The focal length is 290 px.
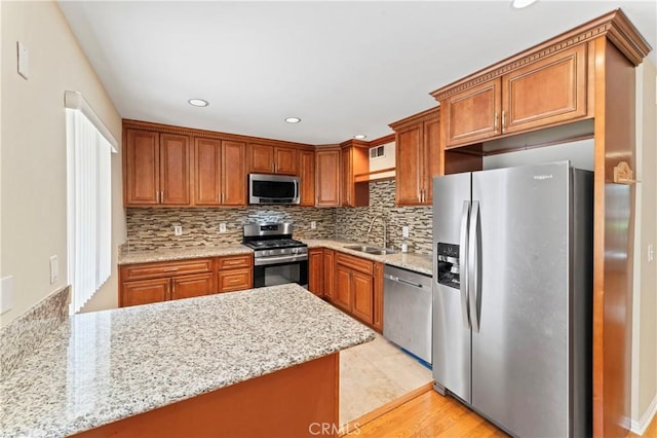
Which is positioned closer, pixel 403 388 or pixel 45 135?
pixel 45 135

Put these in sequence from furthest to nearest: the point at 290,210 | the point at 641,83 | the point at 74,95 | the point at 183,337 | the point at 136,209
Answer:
the point at 290,210 → the point at 136,209 → the point at 641,83 → the point at 74,95 → the point at 183,337

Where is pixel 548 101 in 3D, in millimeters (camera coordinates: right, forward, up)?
(1267, 1673, 676)

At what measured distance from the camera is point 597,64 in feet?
4.85

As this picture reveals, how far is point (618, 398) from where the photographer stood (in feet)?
5.47

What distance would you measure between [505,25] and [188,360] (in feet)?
6.79

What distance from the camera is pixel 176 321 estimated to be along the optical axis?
1.29m

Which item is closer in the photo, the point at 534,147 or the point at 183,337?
the point at 183,337

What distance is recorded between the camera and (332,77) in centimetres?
207

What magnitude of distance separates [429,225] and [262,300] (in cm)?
227

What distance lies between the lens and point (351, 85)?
221 cm

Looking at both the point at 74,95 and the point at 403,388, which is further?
the point at 403,388

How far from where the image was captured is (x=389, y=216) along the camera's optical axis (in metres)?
3.87

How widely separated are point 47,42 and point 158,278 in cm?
231

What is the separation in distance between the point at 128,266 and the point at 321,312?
2425 mm

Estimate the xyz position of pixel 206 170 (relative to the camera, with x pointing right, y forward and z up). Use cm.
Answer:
(-148, 353, 59)

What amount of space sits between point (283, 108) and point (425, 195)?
1596 mm

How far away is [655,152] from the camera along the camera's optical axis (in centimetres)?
194

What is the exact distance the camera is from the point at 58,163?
4.39 ft

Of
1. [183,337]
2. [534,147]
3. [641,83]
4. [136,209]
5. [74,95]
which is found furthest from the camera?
[136,209]

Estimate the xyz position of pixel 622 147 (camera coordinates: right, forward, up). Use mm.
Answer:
(1660, 1642, 403)

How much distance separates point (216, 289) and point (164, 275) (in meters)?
0.55

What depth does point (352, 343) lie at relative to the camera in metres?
1.12
